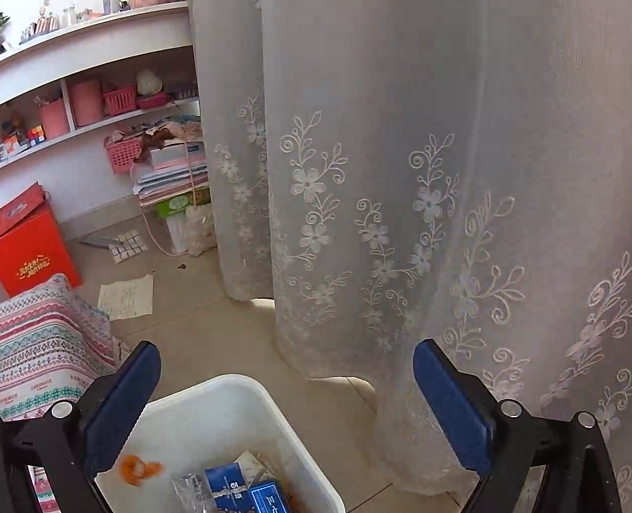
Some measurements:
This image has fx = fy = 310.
pixel (225, 105) observed depth (centimetres) = 49
pixel (478, 374) observed depth (centimetres) = 20
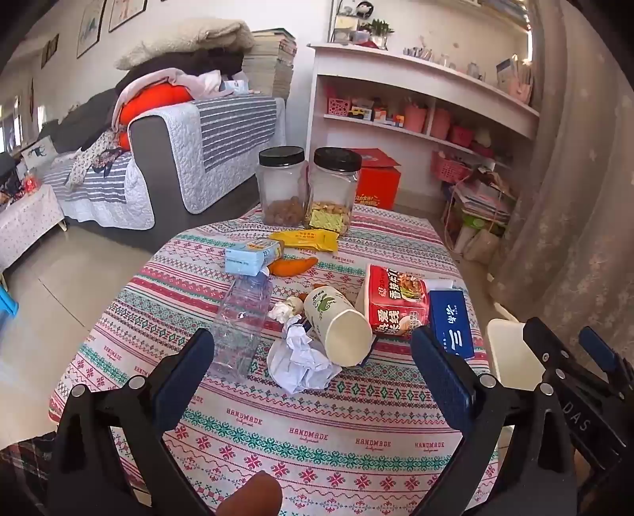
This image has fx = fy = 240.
pixel (282, 218) observed depth (centimetres) = 51
pixel (439, 218) observed depth (centimetres) = 125
